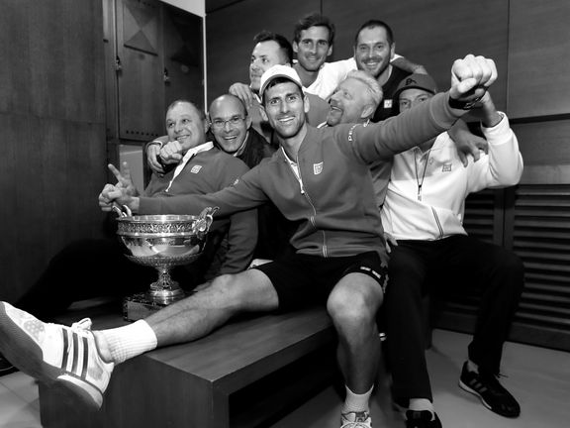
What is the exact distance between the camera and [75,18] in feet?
7.13

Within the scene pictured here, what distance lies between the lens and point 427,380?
4.64ft

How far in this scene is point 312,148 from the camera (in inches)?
65.0

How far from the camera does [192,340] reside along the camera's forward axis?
49.8 inches

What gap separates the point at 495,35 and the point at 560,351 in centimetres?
173

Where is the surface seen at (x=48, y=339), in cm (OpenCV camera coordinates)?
(-59, 31, 103)

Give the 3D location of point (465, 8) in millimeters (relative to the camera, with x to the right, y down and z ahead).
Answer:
(1018, -1160, 2382)

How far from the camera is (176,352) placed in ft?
3.85

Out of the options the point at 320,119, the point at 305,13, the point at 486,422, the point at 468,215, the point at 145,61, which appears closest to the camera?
the point at 486,422

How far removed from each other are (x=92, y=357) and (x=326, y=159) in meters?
1.03

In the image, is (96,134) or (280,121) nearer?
(280,121)

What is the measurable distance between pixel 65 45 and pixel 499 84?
91.0 inches

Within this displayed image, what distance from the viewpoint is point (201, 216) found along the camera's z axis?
1.51 metres

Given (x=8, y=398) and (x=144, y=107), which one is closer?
(x=8, y=398)

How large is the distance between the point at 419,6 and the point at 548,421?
7.37 feet

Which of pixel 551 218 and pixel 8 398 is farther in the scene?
pixel 551 218

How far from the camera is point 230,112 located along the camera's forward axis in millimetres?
2026

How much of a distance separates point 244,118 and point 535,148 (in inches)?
62.4

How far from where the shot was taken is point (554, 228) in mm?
2271

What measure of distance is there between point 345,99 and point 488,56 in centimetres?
96

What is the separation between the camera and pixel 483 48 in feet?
7.69

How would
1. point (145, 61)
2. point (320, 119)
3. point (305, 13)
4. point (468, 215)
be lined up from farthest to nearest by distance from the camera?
1. point (145, 61)
2. point (305, 13)
3. point (468, 215)
4. point (320, 119)

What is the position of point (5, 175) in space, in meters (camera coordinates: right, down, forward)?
(-1.31, -0.18, 1.93)
